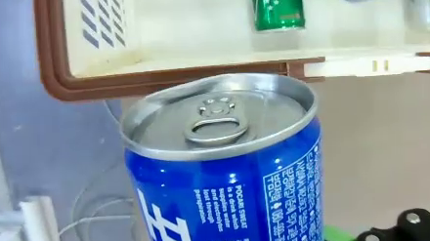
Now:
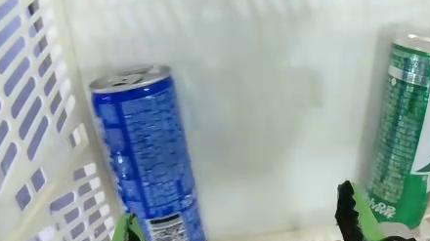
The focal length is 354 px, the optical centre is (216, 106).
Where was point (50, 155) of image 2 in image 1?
out of view
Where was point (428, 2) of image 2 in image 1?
out of view
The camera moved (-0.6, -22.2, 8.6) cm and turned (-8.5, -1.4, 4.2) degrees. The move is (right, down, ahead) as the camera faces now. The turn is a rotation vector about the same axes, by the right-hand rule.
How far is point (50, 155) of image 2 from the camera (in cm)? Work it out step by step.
Same point in image 1: out of view, so can't triangulate
Depth ~ 18.9 cm
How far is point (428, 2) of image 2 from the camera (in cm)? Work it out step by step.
Same point in image 1: out of view, so can't triangulate
Depth ~ 21.3 cm
